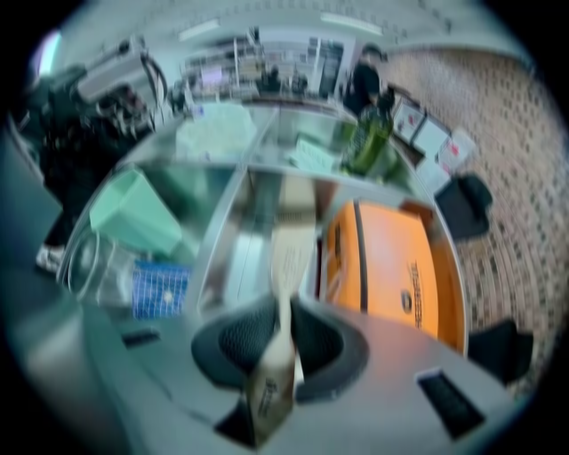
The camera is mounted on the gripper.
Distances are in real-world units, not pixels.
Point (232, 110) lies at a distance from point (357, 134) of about 0.244 m.
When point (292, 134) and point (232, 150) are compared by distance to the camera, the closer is point (232, 150).
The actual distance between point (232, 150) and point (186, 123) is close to 0.109 m.
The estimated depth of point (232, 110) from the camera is 0.193 m.
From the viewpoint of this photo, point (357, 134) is 0.212 m away.
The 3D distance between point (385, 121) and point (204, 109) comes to 0.335 m.
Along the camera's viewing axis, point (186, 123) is 0.186 m out.
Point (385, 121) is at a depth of 0.166 m.
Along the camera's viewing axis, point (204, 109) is 0.185 m out.
